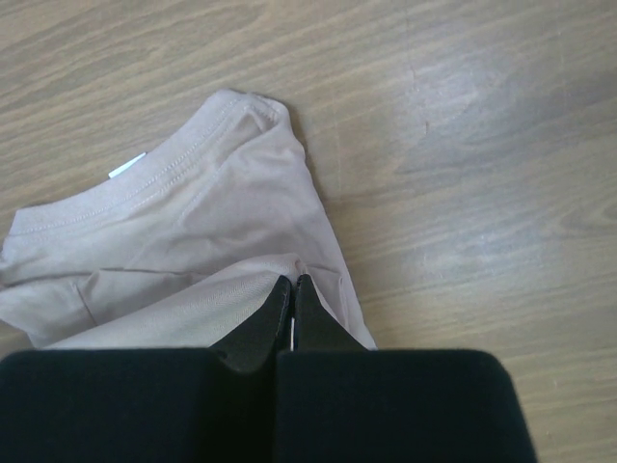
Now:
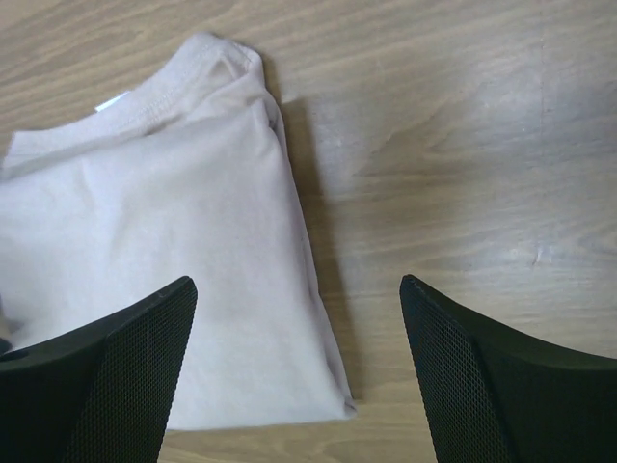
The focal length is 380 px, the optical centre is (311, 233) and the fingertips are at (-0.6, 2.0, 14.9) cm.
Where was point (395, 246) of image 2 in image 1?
[437, 238]
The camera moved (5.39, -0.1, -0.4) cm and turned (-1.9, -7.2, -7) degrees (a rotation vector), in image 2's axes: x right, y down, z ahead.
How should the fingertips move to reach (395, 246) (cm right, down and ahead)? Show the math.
Match in image 1: (437, 238)
Lens distortion: small
Corrected for the turn = (437, 238) rotated by (1.9, 7.2, 7) degrees = (492, 244)
Disparity in x = 492 − 395 = 97 px
Pixels from centre = 492 − 311 = 181 px
Depth = (focal length × move right − pixels from centre × move ahead) ÷ disparity = (380 × 5.39 − 181 × (-0.4)) ÷ 97 = (2048.2 − (-72.4)) ÷ 97 = 2120.6 ÷ 97 = 21.9 cm
Right of the camera = (x − centre x) × depth ÷ focal length = (395 − 311) × 21.9 ÷ 380 = 4.8 cm
Down from the camera = (y − centre y) × depth ÷ focal length = (246 − 233) × 21.9 ÷ 380 = 0.7 cm
From the fingertips = (right, down, depth) − fingertips = (4.8, 0.7, 21.9) − (-0.6, 2.0, 14.9) = (5.4, -1.3, 7.0) cm
Would the fingertips close on that exact spot? no
